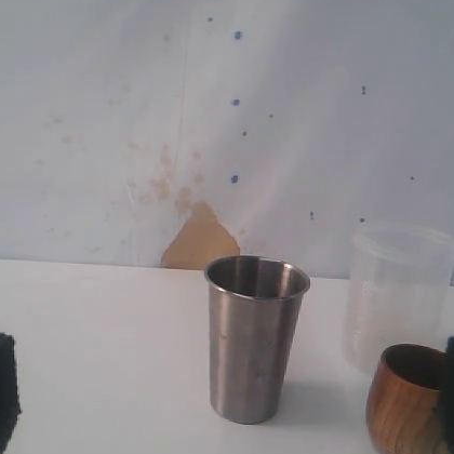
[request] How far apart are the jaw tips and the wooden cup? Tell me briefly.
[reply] About 31.9 cm straight-line.
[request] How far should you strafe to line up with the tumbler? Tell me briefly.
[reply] Looks like 2.3 cm to the right.
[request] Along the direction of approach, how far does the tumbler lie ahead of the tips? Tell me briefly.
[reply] Looks like 25.4 cm.
